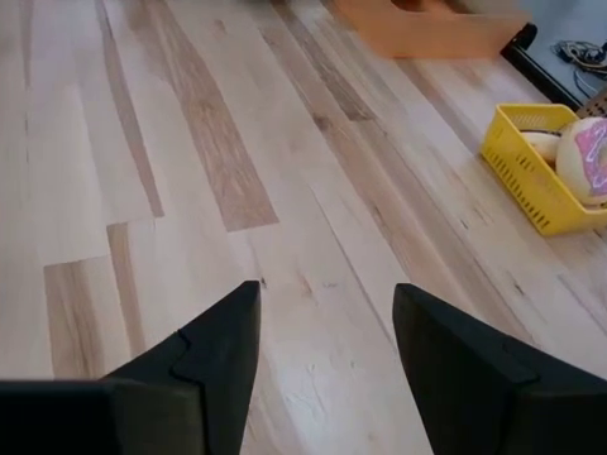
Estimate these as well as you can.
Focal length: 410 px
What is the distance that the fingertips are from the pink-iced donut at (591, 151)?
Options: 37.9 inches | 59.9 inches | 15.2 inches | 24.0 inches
15.2 inches
